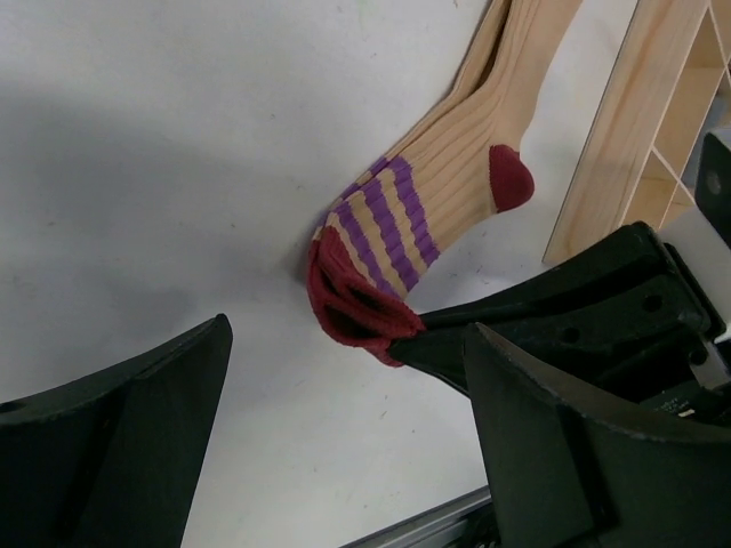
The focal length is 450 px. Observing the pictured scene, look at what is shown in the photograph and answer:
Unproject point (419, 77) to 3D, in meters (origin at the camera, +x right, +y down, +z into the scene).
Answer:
(0.029, -0.105, 0.234)

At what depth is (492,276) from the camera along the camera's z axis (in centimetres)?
35.0

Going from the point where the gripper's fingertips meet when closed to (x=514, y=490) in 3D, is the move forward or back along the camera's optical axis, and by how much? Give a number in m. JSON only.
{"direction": "back", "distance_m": 0.051}

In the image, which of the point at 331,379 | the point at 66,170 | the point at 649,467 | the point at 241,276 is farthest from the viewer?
the point at 331,379

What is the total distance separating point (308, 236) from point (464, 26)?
0.477 feet

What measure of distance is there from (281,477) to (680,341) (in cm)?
21.6

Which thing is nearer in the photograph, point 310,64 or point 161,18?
point 161,18

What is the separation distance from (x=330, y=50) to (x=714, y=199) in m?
0.176

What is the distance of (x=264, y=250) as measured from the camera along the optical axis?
0.206m

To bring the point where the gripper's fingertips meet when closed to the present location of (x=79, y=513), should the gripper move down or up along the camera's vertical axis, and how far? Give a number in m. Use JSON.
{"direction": "down", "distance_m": 0.021}

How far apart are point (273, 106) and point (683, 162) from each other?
41.7cm

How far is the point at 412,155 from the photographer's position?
0.796 feet

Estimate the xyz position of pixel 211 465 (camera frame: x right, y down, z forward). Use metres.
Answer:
(-0.077, 0.096, 0.226)

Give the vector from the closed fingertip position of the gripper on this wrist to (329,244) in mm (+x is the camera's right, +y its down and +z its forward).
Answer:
(-10, -33, 61)

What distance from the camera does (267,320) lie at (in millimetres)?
219

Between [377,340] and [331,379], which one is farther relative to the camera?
[331,379]

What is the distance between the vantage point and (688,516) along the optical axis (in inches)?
1.99

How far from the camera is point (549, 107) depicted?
327mm

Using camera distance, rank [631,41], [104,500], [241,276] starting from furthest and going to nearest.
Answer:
[631,41], [241,276], [104,500]

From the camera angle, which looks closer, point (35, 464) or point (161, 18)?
point (35, 464)

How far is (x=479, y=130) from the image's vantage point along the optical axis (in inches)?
10.71

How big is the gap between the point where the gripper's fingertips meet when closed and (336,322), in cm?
5.6

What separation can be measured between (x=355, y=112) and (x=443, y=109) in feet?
0.208

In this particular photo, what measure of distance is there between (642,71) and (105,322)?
1.338ft

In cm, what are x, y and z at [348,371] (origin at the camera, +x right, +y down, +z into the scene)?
(-0.9, 5.8, 27.2)

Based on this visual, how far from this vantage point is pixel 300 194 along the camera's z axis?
0.685ft

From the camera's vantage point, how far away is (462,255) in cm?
31.3
